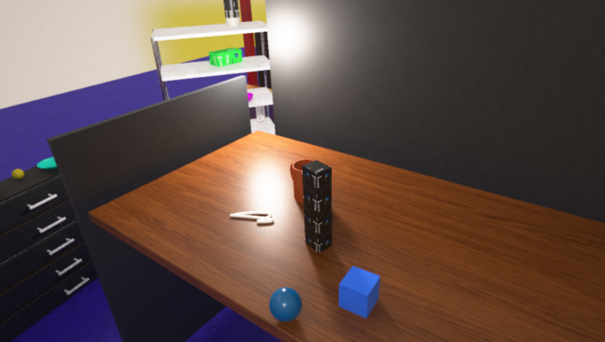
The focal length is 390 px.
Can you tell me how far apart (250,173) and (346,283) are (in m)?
0.566

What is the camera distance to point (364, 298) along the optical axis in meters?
0.664

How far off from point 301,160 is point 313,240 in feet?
0.846

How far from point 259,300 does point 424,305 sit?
0.297m

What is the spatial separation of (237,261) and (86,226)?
1.678 ft

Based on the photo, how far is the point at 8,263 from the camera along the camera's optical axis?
146.4 centimetres

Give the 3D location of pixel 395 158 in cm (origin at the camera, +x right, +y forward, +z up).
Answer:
(30.2, 128.1, 4.1)

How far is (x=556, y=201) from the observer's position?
1037 millimetres

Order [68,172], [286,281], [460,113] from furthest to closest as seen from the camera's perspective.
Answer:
1. [460,113]
2. [68,172]
3. [286,281]

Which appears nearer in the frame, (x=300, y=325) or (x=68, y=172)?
(x=300, y=325)

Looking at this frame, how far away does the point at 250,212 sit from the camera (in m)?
0.973

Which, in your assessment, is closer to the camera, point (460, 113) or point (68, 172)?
point (68, 172)

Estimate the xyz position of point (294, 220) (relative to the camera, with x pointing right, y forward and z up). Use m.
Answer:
(-0.020, 0.947, -0.119)

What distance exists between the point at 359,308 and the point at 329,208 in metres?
0.209

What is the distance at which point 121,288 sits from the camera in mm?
1212

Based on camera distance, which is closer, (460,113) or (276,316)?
(276,316)

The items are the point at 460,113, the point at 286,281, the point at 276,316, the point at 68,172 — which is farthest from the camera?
the point at 460,113

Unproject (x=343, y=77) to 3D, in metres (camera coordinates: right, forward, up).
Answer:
(0.133, 1.276, 0.303)

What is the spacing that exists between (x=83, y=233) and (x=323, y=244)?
2.237 ft

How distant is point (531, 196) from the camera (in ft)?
3.511

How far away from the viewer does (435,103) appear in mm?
1128

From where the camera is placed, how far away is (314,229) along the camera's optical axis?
0.819 meters

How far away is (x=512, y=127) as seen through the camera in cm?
103.0
